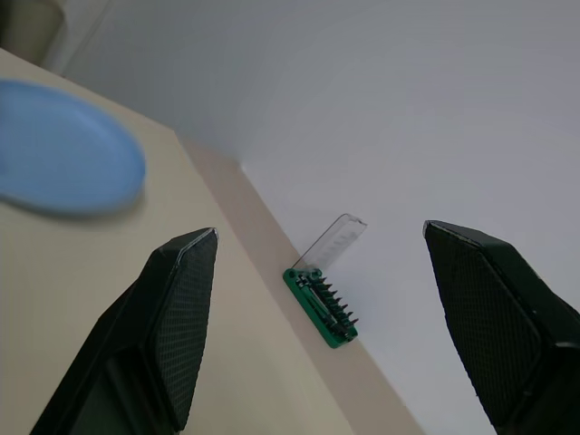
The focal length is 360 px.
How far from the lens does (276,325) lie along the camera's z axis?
488 millimetres

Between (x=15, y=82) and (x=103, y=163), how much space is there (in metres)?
0.133

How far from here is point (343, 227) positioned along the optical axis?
2.066 ft

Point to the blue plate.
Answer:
(63, 150)

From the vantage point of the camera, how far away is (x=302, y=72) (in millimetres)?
823

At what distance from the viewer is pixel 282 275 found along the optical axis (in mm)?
618

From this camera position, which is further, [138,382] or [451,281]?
[451,281]

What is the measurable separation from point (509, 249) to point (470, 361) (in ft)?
0.084

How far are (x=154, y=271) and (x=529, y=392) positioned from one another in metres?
0.071

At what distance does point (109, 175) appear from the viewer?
43.7 centimetres

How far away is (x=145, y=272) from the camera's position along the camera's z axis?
0.231ft

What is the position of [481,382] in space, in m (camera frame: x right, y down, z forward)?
(0.041, 0.034, 0.074)

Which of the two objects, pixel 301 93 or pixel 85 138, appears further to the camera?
pixel 301 93

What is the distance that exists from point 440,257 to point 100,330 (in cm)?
8.0

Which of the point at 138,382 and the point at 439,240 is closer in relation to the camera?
the point at 138,382

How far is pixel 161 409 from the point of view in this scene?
65mm

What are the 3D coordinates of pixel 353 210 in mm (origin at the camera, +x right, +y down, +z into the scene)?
(135, -12, 704)

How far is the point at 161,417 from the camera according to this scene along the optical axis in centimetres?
6.6
